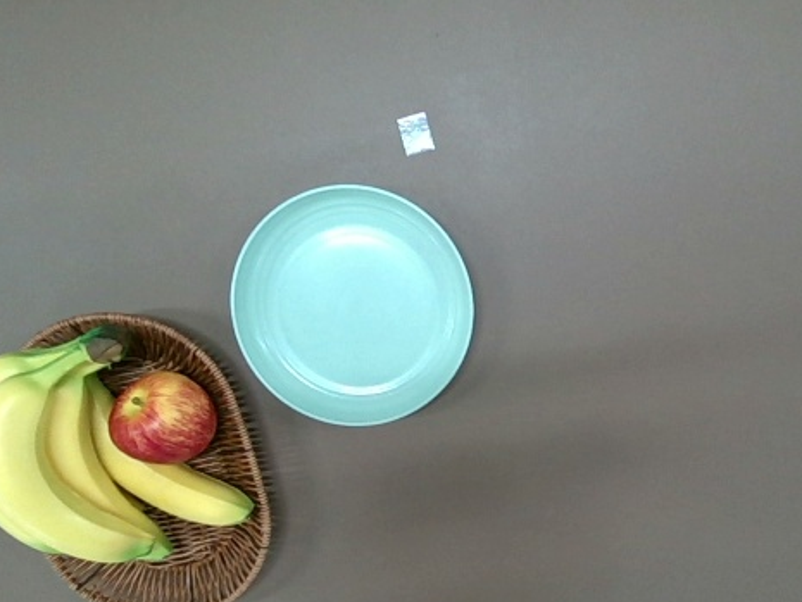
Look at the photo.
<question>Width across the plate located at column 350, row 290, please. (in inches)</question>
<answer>7.8 in.</answer>
